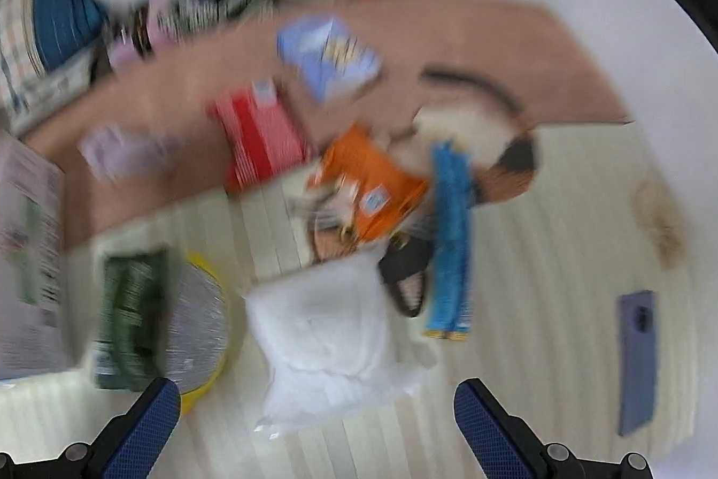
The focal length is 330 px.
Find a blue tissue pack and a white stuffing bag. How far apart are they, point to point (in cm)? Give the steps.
Blue tissue pack: pixel (332, 61), depth ≈ 24.9 cm
White stuffing bag: pixel (320, 325), depth ≈ 21.2 cm
Difference across the image ≈ 22.8 cm
Depth difference = 24.9 - 21.2 = 3.7 cm
Distance = √(difference across the image² + depth difference²) = √(22.8² + 3.7²) = 23.1 cm
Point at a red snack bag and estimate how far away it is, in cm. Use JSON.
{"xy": [267, 141], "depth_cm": 25.6}
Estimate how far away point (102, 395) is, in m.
0.26
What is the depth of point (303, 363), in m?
0.21
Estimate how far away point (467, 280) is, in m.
0.23
